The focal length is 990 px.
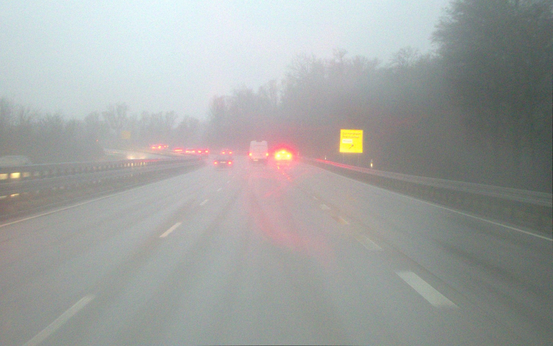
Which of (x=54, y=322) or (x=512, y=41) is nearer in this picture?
(x=54, y=322)

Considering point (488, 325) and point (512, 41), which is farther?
point (512, 41)

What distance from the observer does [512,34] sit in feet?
124

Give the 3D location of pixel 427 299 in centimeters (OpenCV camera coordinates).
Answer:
(166, 140, 1075)

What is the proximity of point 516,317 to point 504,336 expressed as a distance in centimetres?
114

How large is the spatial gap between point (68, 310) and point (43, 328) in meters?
0.94

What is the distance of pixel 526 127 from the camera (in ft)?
123

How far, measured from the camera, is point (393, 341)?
8.30 m

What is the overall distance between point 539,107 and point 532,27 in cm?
300

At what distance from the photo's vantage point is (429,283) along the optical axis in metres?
12.1

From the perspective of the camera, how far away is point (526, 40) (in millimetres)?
37228

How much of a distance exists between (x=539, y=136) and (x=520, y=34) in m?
3.92

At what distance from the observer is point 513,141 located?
136ft

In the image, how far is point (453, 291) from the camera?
1144cm

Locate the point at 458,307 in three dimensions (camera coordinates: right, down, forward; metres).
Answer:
(1.92, 1.43, 10.31)

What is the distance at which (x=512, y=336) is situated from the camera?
854 cm

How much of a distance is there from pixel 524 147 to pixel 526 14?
683 cm

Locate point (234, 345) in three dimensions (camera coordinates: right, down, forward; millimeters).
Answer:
(-327, 1420, 8035)

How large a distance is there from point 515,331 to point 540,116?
29943mm

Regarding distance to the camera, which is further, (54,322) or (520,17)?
(520,17)

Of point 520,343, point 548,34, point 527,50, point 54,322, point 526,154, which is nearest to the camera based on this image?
point 520,343

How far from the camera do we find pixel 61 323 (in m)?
8.97

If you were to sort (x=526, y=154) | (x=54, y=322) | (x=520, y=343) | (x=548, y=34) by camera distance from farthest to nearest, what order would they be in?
(x=526, y=154)
(x=548, y=34)
(x=54, y=322)
(x=520, y=343)
